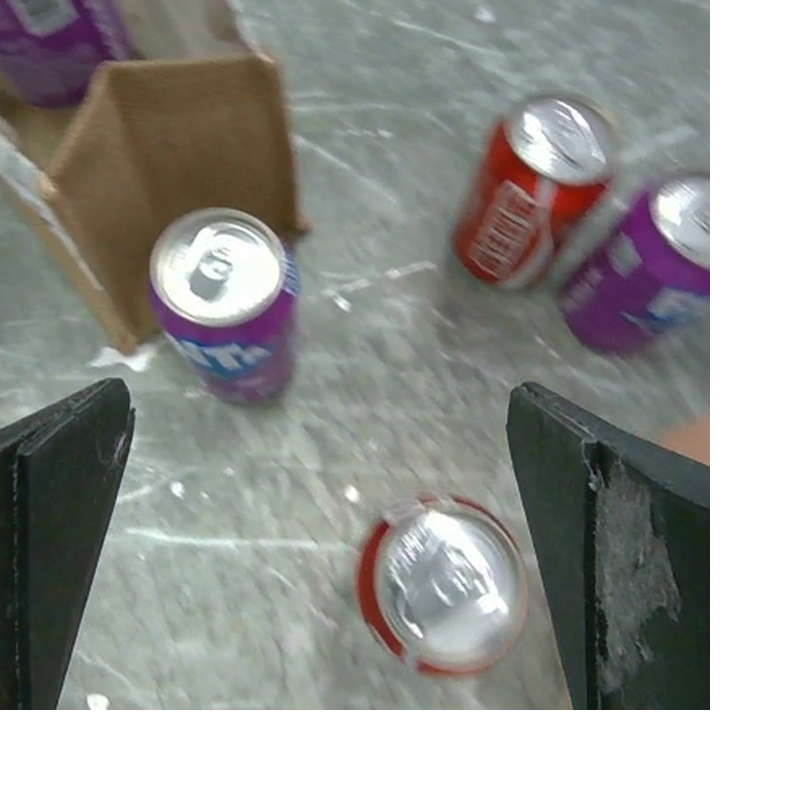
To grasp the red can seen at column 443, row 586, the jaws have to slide right.
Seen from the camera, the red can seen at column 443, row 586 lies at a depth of 8.9 inches.
